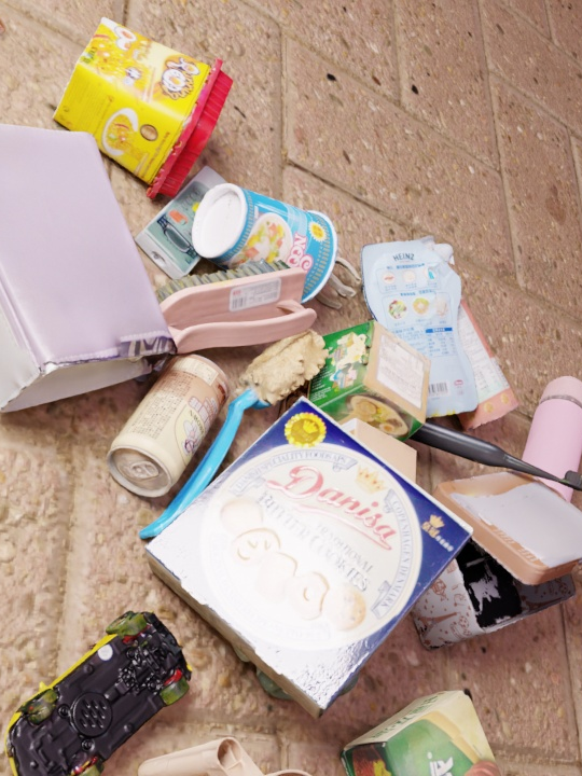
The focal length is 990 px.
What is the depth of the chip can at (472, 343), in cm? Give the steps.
Opposite edges: (423, 239), (497, 420)
Real size parallel to the image plane ≈ 21.8 cm
Size in pixels = sqrt((497 - 423)^2 + (420 - 239)^2) = 196 px
Distance from the camera = focal length * real size / size in pixels = 990 * 21.8 / 196 = 110.1 cm
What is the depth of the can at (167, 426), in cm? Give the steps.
Opposite edges: (211, 361), (127, 489)
Real size parallel to the image plane ≈ 12.4 cm
Size in pixels = sqrt((211 - 127)^2 + (489 - 361)^2) = 153 px
Distance from the camera = focal length * real size / size in pixels = 990 * 12.4 / 153 = 80.2 cm
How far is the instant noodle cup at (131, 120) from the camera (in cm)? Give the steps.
Opposite edges: (217, 59), (151, 199)
Real size parallel to the image plane ≈ 13.8 cm
Size in pixels = sqrt((217 - 151)^2 + (199 - 59)^2) = 155 px
Distance from the camera = focal length * real size / size in pixels = 990 * 13.8 / 155 = 88.1 cm
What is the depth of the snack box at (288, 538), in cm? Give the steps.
Opposite edges: (213, 480), (396, 627)
Real size parallel to the image plane ≈ 18.2 cm
Size in pixels = sqrt((396 - 213)^2 + (627 - 480)^2) = 235 px
Distance from the camera = focal length * real size / size in pixels = 990 * 18.2 / 235 = 76.7 cm
